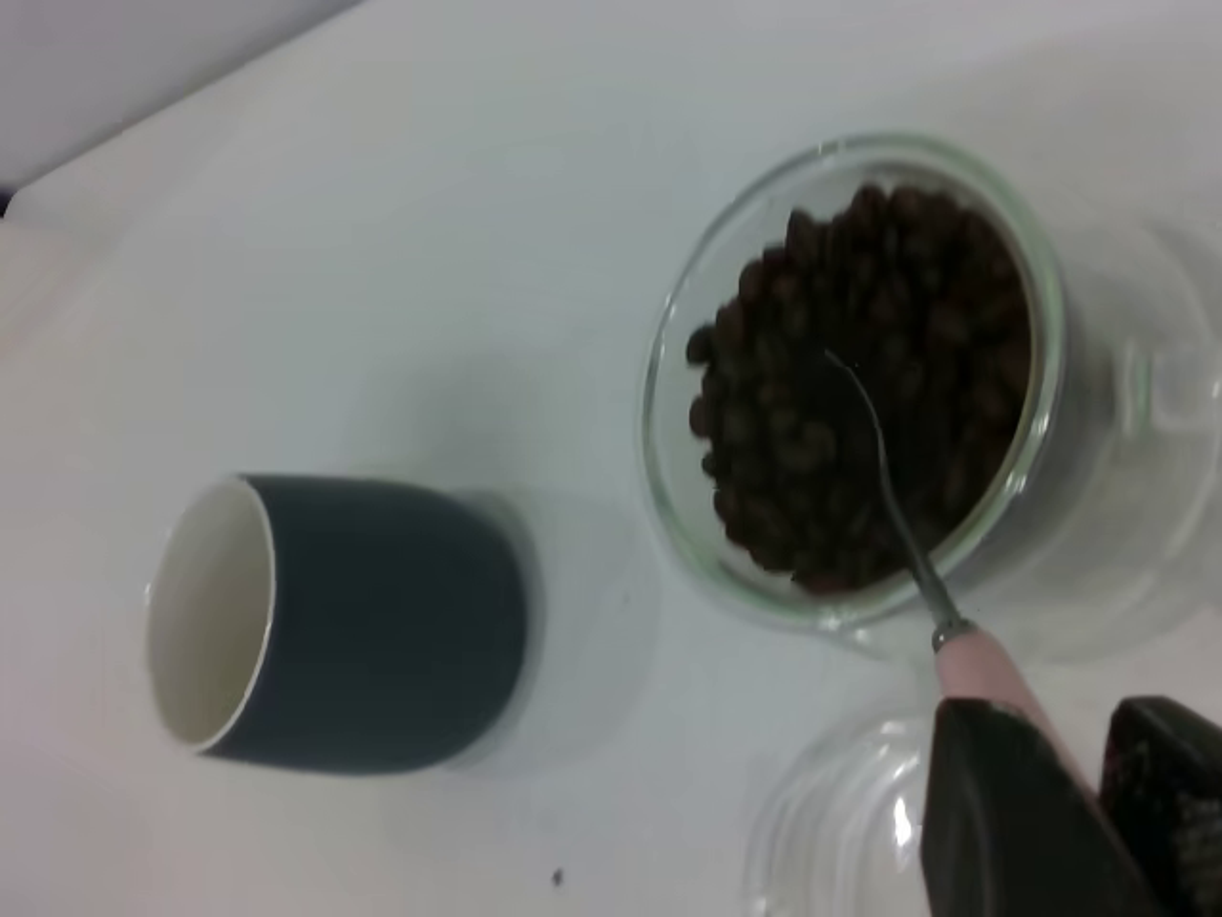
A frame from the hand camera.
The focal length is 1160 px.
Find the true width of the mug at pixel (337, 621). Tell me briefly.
The real-world width of the mug at pixel (337, 621) is close to 11.3 centimeters.

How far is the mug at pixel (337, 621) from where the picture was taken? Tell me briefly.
The mug at pixel (337, 621) has a depth from the camera of 31.2 centimeters.

